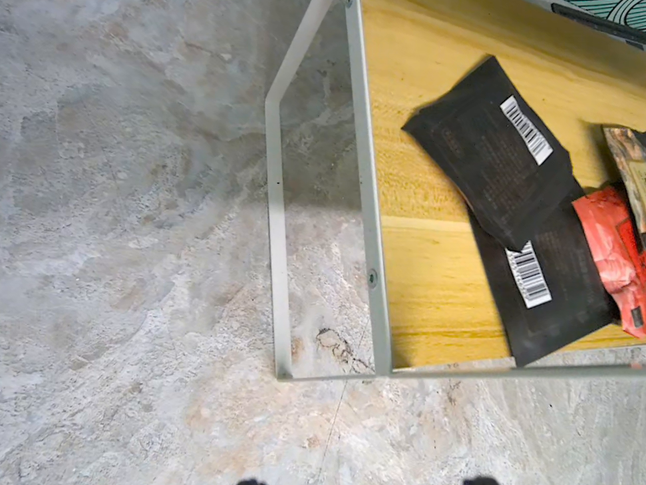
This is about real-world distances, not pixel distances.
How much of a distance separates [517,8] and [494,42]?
3.7 centimetres

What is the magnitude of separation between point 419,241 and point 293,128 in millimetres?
209

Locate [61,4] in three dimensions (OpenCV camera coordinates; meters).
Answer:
(-0.174, -0.150, 0.322)

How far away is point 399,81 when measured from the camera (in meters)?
0.208

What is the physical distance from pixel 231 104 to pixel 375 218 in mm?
211

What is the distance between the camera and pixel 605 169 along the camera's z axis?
0.259m

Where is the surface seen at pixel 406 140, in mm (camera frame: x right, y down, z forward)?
(39, -43, 200)

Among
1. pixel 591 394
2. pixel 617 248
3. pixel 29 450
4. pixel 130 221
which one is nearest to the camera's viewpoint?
pixel 617 248

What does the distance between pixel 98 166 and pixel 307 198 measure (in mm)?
143

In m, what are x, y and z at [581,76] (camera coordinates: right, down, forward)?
(0.165, -0.099, 0.271)

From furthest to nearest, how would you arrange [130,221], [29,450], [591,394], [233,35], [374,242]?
[591,394]
[233,35]
[130,221]
[29,450]
[374,242]

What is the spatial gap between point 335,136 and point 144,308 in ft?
0.639

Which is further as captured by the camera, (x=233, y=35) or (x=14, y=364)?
(x=233, y=35)

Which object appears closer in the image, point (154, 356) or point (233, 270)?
point (154, 356)

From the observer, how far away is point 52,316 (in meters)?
0.278

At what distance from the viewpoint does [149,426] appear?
0.282 metres

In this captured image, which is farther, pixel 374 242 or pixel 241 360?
pixel 241 360

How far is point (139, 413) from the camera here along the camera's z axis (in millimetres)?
282

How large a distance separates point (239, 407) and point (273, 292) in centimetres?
7.6

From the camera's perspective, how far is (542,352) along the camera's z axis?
202mm

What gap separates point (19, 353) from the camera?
0.268 meters

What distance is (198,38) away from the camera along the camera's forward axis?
0.355 m

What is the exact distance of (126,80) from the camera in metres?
0.326
